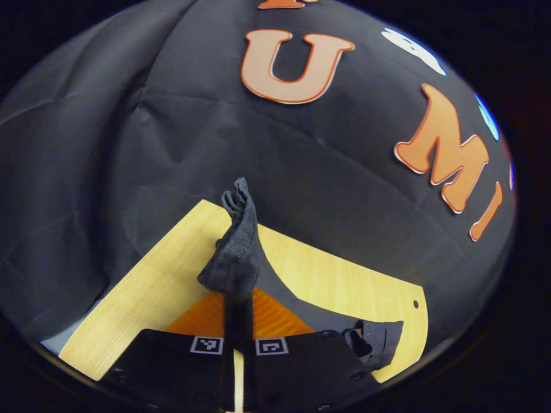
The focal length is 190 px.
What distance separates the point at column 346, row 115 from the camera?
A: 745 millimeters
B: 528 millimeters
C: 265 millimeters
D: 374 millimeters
D: 374 millimeters
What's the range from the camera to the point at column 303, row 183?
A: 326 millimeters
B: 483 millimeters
B: 483 millimeters
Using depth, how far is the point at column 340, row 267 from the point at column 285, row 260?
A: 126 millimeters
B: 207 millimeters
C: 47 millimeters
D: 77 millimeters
B: 207 millimeters
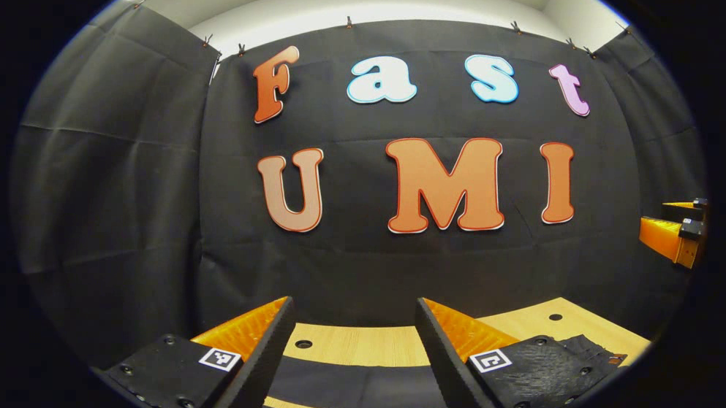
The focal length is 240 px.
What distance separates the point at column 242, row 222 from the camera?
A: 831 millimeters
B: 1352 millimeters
A: 831 millimeters
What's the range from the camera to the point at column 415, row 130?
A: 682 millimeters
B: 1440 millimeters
A: 682 millimeters
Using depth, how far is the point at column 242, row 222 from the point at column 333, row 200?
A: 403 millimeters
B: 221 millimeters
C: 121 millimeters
A: 403 millimeters
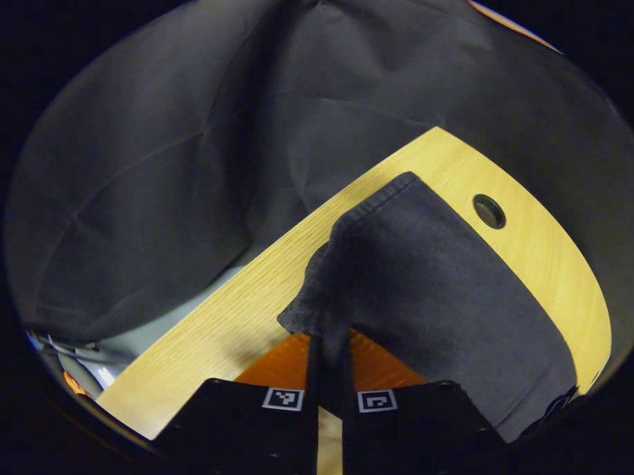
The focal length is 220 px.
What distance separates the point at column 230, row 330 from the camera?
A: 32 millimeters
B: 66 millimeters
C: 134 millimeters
C: 134 millimeters
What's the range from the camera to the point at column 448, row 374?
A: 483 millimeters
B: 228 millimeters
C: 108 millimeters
C: 108 millimeters
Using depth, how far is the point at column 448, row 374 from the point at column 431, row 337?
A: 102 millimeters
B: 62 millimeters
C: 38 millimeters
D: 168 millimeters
C: 38 millimeters
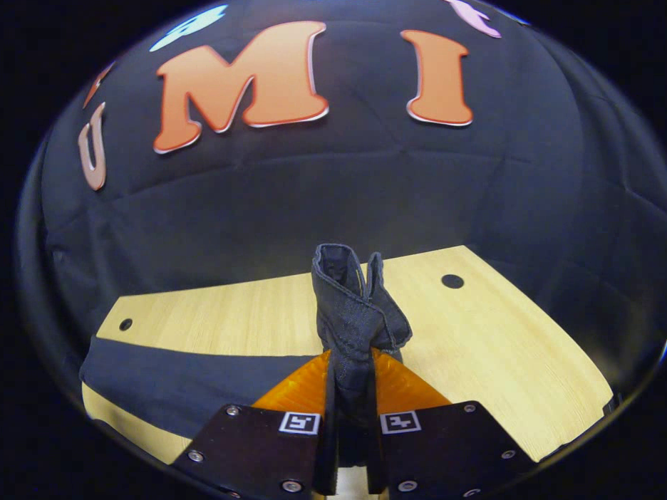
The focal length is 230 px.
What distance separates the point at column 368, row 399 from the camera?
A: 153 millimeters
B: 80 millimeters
B: 80 millimeters
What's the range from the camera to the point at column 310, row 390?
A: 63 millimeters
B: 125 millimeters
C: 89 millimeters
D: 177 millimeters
C: 89 millimeters
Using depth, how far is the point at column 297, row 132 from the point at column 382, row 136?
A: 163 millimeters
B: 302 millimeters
A: 163 millimeters
